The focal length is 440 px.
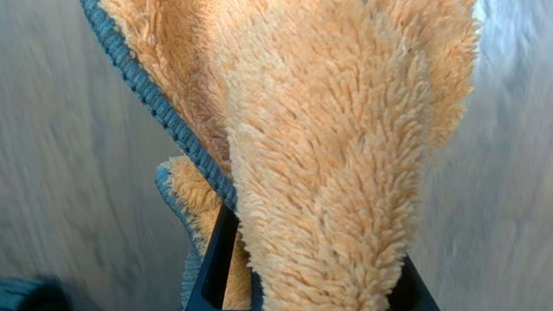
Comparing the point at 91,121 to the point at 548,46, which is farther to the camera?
the point at 91,121

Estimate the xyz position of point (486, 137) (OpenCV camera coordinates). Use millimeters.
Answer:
(196, -16, 420)

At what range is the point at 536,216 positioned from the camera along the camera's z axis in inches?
17.39

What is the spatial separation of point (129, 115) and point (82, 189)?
0.11 meters

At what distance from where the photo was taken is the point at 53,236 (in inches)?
19.78

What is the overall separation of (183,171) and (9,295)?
451 mm

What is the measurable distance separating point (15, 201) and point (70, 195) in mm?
71

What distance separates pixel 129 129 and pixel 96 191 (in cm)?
8.6

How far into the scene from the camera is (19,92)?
0.45m

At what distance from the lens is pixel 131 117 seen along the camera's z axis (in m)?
0.45

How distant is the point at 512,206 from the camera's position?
0.44 meters

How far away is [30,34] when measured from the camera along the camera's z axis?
434 millimetres

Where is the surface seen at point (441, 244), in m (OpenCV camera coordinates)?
(0.172, 0.094, 0.459)

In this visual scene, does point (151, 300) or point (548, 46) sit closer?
point (548, 46)

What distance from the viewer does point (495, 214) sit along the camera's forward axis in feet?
1.46

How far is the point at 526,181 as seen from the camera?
1.415 ft

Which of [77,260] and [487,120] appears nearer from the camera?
[487,120]

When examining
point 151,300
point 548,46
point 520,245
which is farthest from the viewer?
point 151,300

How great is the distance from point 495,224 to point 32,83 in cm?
49.8

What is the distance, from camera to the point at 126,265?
505 millimetres

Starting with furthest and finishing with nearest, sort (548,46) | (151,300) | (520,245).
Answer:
1. (151,300)
2. (520,245)
3. (548,46)

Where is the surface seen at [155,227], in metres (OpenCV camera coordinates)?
(-0.139, 0.082, 0.487)
